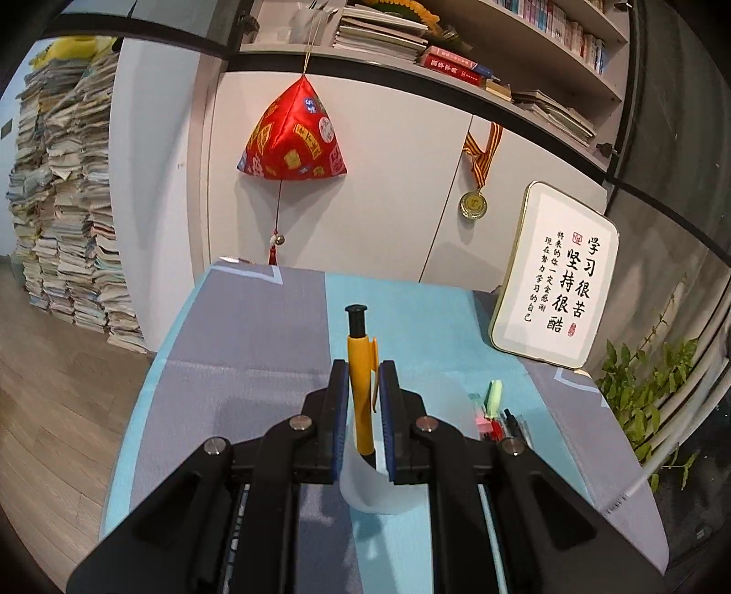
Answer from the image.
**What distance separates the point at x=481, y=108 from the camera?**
About 18.4 inches.

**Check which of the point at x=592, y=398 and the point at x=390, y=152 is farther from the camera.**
The point at x=390, y=152.

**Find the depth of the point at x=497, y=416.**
About 10.0 inches.

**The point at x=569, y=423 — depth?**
About 10.1 inches.

